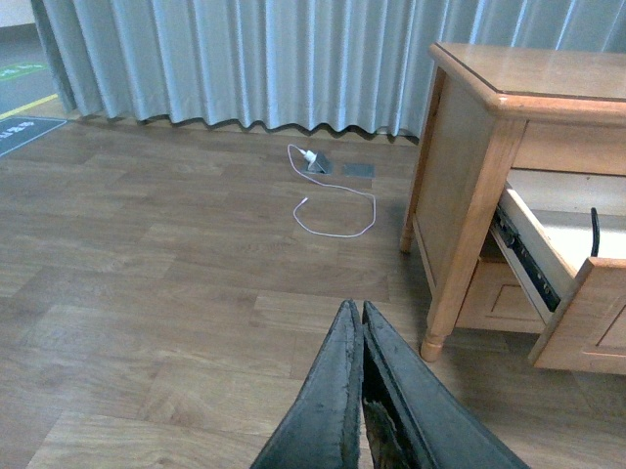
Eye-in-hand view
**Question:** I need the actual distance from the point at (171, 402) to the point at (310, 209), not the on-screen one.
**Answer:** 0.715 metres

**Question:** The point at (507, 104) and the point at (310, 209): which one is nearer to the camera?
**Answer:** the point at (507, 104)

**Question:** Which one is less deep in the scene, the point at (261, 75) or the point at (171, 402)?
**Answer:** the point at (171, 402)

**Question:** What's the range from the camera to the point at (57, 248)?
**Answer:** 1.010 metres

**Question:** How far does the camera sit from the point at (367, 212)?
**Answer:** 1.223 metres

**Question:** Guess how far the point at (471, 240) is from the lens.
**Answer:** 0.567 metres

